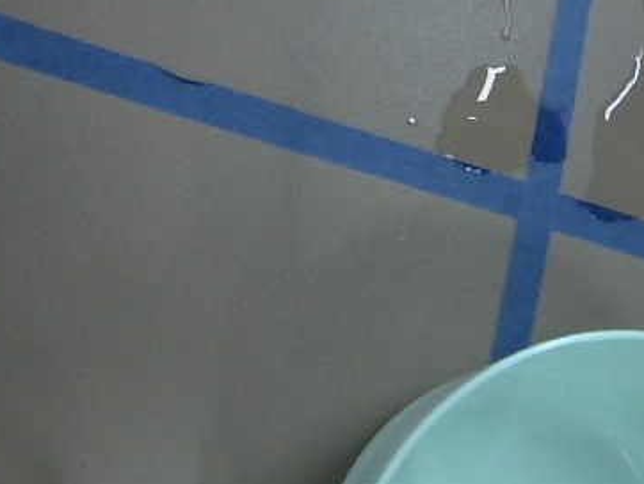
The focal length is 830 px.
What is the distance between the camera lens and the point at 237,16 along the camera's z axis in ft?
0.63

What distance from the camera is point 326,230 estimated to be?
19.5 cm

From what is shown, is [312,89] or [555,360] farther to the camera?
[312,89]

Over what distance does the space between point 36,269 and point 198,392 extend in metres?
0.04

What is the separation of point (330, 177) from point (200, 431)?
0.07 meters

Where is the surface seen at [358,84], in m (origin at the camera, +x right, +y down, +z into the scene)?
(0.009, -0.038, 0.200)

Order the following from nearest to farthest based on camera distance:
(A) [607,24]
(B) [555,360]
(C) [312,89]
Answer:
(B) [555,360] → (C) [312,89] → (A) [607,24]

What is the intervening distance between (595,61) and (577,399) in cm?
8.9

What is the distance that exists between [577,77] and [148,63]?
11.1 cm

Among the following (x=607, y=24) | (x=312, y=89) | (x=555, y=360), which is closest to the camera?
(x=555, y=360)

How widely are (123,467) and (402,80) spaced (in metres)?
0.11

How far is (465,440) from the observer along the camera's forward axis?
194 mm

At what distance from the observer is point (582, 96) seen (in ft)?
0.71

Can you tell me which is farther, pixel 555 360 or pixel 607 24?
pixel 607 24

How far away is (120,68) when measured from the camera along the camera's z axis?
185mm

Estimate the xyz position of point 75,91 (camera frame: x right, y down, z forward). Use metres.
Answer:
(-0.055, -0.034, 0.182)

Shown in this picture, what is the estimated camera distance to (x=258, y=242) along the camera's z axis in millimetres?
191

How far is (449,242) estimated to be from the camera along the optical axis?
0.670 ft

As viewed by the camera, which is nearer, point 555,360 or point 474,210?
point 555,360

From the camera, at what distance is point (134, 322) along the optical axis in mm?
182

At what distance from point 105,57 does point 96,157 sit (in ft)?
0.07

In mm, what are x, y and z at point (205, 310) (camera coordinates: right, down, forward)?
(-26, 15, 186)

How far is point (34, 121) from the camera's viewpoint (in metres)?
0.18
